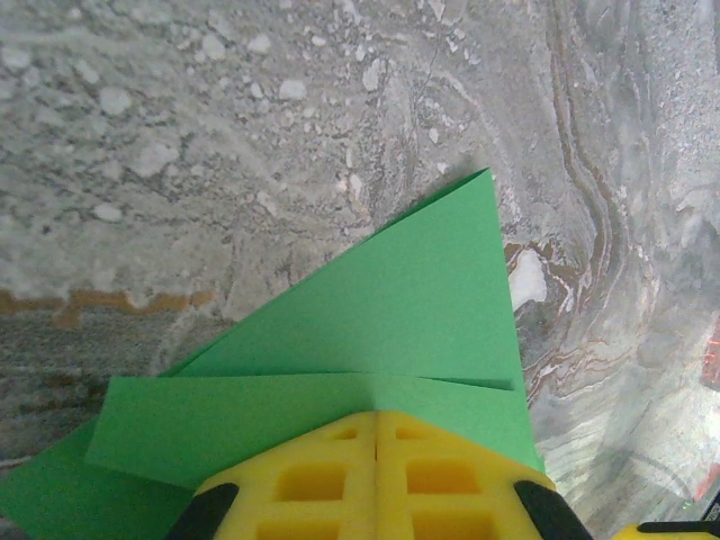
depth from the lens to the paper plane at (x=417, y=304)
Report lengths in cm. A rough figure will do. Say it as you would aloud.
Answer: Nine centimetres
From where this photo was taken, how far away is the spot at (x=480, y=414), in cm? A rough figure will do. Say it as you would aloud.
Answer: Eleven centimetres
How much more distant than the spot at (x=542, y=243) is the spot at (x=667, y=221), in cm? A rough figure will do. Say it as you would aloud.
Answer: Six centimetres
